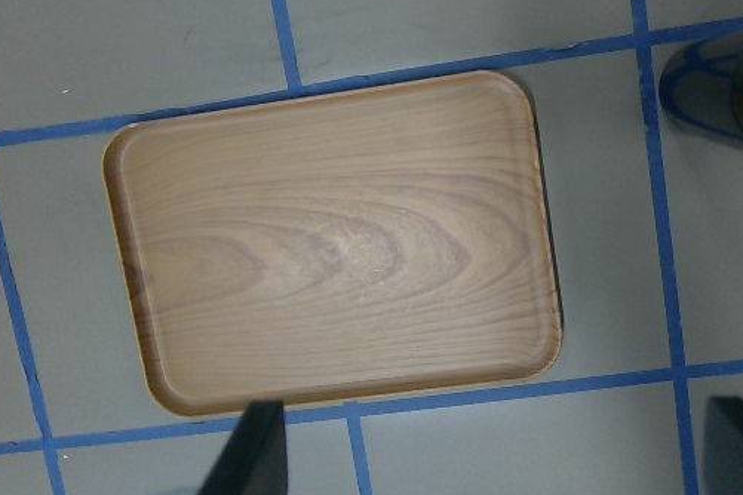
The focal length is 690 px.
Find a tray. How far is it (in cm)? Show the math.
Position in the image: (338, 245)
Endpoints: (127, 281), (546, 218)
Apparent span = sqrt((546 - 127)^2 + (281 - 218)^2) = 424 px
Real span: about 31.2 cm
Depth = focal length * real span / apparent span = 690 * 31.2 / 424 = 50.8 cm
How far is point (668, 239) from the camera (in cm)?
48.4
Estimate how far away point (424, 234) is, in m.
0.491
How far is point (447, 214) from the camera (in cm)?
48.8
